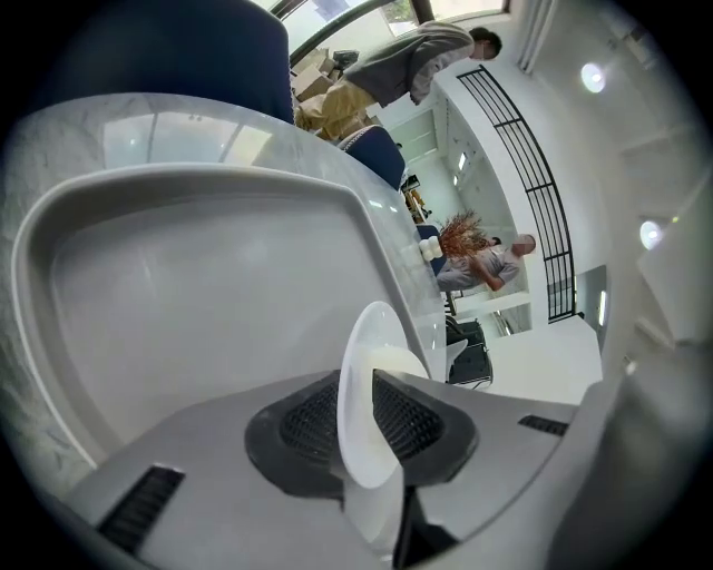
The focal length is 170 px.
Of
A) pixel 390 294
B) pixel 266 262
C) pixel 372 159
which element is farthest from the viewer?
pixel 372 159

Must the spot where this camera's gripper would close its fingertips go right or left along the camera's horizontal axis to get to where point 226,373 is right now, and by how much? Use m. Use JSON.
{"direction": "left", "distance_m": 0.068}

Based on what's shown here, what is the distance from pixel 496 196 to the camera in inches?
108.68

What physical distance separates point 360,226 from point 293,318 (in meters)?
0.139

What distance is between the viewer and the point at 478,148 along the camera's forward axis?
244.6cm

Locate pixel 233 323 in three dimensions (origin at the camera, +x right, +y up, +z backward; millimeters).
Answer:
(-60, -18, -69)

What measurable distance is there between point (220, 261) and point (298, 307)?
0.170 feet

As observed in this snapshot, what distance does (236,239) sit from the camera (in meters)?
0.078

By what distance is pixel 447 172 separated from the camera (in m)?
4.059

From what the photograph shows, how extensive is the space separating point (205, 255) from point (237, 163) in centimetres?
8.9

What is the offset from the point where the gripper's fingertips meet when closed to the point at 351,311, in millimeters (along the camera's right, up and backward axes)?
(-15, 32, -34)

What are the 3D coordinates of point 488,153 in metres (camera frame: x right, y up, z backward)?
(2.483, 2.579, -2.258)

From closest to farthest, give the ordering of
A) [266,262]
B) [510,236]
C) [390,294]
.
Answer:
[266,262]
[390,294]
[510,236]

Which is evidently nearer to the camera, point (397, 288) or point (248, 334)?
point (248, 334)

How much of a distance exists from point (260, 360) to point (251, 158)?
15.4cm

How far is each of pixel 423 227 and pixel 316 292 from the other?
1.014 m

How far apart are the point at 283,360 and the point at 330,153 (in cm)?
30.0

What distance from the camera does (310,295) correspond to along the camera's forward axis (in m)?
0.113

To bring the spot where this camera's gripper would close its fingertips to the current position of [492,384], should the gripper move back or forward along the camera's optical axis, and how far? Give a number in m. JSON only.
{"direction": "forward", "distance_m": 2.004}

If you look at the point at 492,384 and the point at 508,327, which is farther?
the point at 508,327

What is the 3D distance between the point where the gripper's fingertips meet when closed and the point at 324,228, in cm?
11.7

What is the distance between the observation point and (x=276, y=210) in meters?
0.104

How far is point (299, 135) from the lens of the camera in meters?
0.176

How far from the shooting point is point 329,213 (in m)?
0.155

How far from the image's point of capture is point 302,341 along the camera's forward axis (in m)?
0.098

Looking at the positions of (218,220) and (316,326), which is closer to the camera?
(218,220)

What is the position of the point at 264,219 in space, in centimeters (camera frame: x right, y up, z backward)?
(-6.0, 4.2, -9.4)
